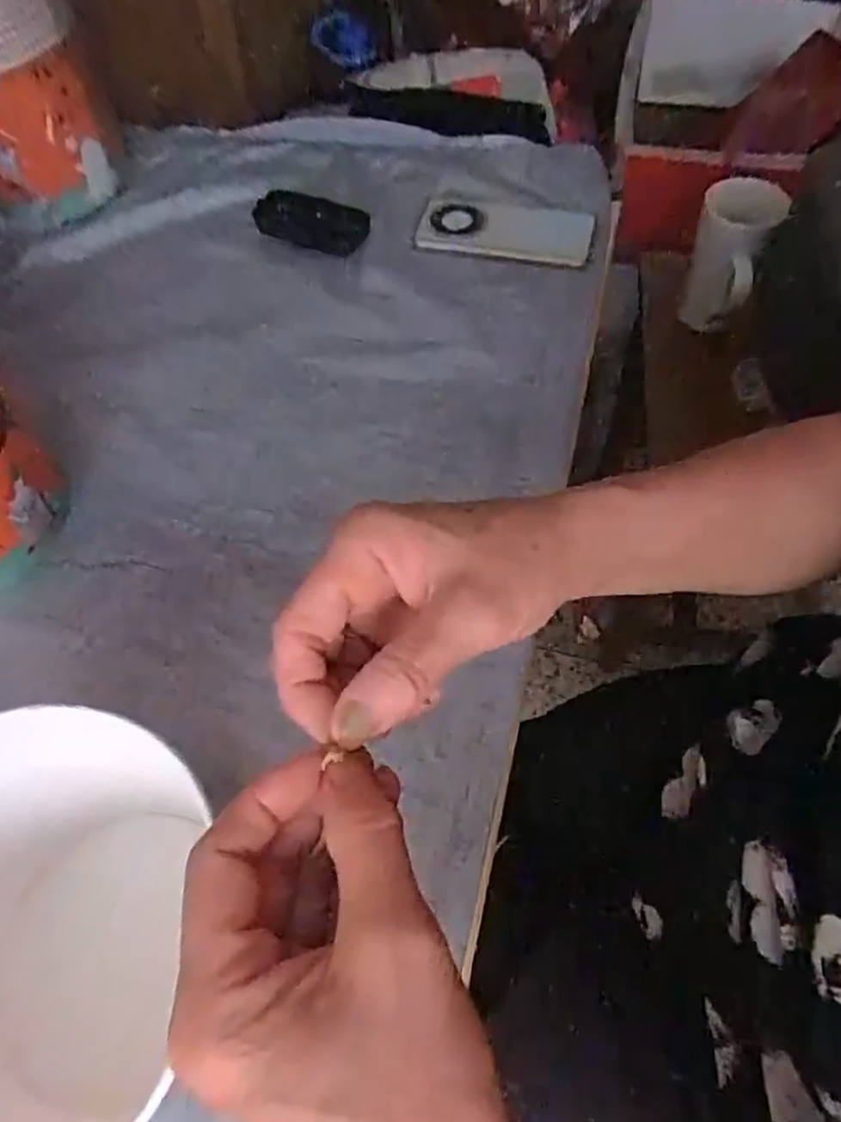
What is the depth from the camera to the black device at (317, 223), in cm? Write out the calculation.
Opposite edges: (253, 207), (368, 236)
Real size across the view ≈ 10.9 cm
Size in the image = √((368 − 253)² + (236 − 207)²) = 119 px
Focal length ≈ 680 px
Distance from the camera = focal length × real size ÷ size in the image = 680 × 10.9 ÷ 119 = 62.3 cm
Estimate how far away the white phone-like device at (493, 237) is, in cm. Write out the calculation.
Opposite edges: (418, 222), (593, 242)
Real size across the view ≈ 16.5 cm
Size in the image = √((593 − 418)² + (242 − 222)²) = 176 px
Distance from the camera = focal length × real size ÷ size in the image = 680 × 16.5 ÷ 176 = 63.8 cm
